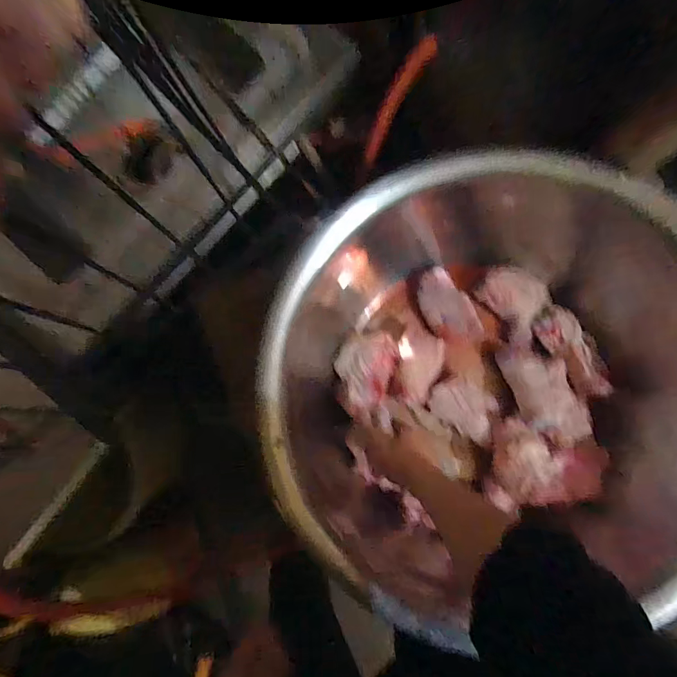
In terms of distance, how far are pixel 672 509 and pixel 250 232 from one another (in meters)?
0.991

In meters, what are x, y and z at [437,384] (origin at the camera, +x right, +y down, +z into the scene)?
(0.154, 0.071, 0.646)

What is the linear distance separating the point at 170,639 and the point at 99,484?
432 millimetres

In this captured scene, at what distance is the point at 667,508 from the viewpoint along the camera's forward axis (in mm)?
675

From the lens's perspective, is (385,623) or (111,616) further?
(111,616)

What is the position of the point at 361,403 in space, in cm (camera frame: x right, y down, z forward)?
(3.5, 9.8, 62.7)

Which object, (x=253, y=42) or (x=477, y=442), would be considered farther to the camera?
(x=477, y=442)

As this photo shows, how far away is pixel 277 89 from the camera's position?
0.469 m

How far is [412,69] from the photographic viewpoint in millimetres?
500

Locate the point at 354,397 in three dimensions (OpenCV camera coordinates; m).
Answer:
(0.024, 0.090, 0.633)

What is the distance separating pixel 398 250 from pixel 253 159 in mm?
279

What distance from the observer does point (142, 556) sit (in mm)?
974

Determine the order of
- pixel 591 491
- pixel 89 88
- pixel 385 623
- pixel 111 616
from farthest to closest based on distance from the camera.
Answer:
pixel 111 616, pixel 89 88, pixel 591 491, pixel 385 623

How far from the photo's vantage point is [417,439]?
2.269 feet

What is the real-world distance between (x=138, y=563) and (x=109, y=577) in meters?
0.062

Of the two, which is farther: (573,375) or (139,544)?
(139,544)

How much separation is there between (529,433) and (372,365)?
240 mm

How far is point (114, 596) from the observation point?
3.102 ft

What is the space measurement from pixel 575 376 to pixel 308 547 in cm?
44.1

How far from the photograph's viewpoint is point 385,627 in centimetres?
45.4

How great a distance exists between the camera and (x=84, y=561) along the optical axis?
90.7 centimetres

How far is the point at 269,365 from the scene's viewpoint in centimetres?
49.1

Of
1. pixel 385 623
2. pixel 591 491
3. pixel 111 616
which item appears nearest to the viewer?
pixel 385 623
